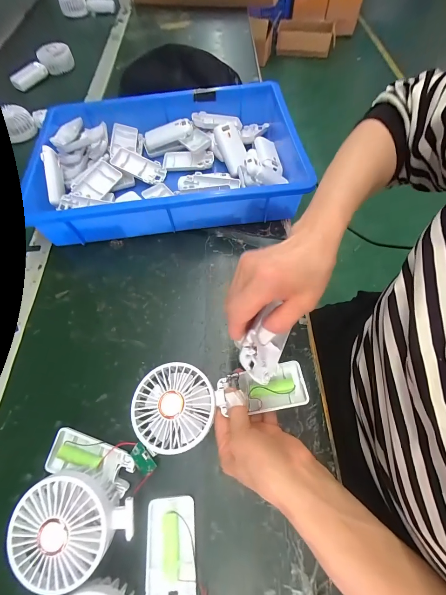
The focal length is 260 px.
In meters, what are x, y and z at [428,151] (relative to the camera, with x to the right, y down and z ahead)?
(0.198, -0.141, 0.251)

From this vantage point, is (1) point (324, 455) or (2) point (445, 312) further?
(1) point (324, 455)

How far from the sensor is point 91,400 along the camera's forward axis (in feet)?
1.051

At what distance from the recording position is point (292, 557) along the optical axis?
0.249 metres

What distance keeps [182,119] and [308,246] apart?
17.75 inches

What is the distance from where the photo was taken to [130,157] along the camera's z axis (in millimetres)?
488

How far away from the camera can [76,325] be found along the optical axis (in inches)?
14.54

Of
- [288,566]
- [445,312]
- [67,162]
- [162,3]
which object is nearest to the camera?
[445,312]

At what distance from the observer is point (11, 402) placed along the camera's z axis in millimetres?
320

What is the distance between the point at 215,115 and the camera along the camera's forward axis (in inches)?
20.78

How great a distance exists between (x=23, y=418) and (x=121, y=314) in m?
0.163

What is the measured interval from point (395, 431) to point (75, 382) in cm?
35.0

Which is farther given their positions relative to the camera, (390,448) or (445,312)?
(390,448)

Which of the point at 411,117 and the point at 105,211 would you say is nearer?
the point at 411,117

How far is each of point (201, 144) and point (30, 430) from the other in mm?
519

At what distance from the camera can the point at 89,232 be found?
0.410 metres

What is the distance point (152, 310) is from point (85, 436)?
6.52 inches

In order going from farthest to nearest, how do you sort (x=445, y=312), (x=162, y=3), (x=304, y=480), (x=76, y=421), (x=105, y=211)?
(x=162, y=3) → (x=105, y=211) → (x=76, y=421) → (x=304, y=480) → (x=445, y=312)

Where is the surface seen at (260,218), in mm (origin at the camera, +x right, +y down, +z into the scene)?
(60, -130, 426)

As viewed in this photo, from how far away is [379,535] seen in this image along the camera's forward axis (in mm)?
209

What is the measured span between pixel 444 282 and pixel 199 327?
0.263 m

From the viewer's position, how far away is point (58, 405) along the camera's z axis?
318mm

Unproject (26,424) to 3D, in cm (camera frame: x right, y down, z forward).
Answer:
(-23.3, 15.1, 31.0)
